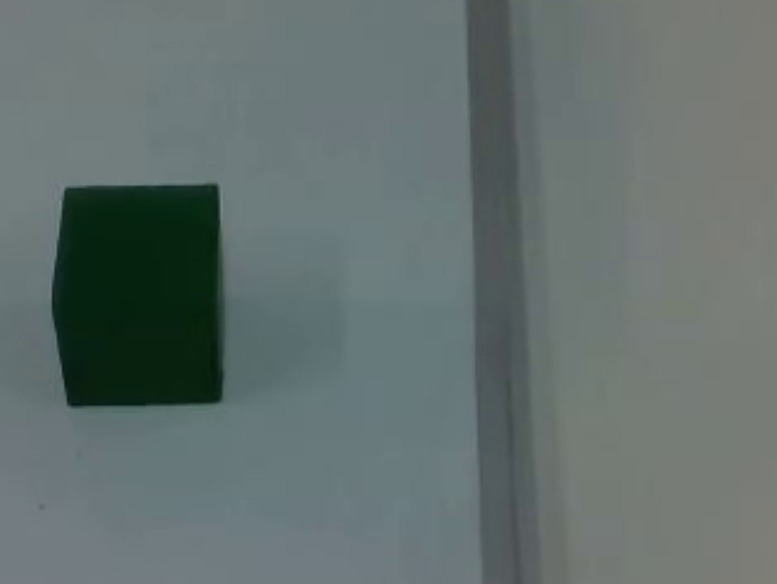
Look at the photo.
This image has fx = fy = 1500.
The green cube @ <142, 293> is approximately 4.9 centimeters in width.
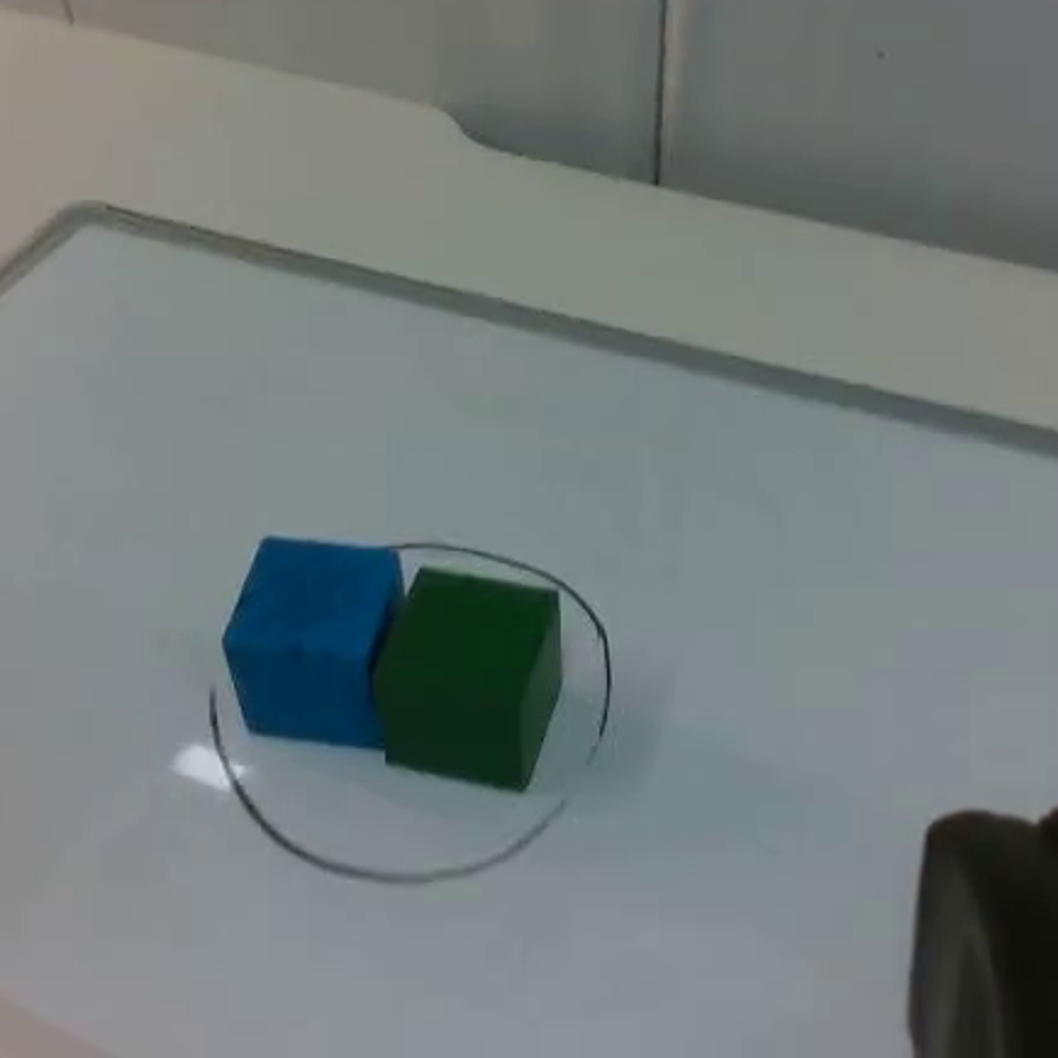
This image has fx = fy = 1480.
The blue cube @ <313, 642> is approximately 5.1 centimeters in width.
